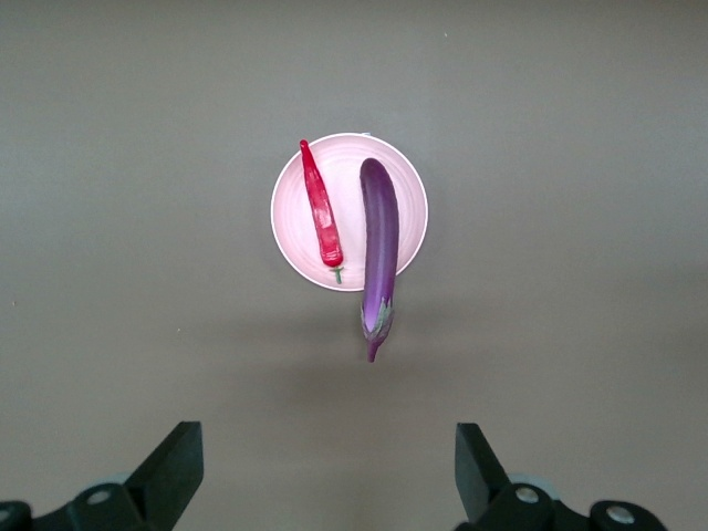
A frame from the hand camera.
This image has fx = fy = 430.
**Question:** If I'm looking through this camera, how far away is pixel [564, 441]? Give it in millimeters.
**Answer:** Somewhere near 605 mm.

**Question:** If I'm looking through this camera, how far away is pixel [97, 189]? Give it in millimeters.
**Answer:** Somewhere near 562 mm.

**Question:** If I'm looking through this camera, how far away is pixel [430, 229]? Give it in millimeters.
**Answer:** Somewhere near 572 mm.

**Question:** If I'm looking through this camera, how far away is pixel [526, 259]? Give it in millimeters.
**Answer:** Somewhere near 576 mm.

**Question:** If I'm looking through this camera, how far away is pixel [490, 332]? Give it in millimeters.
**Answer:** Somewhere near 587 mm.

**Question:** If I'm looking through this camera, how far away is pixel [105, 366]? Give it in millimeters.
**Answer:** Somewhere near 589 mm.

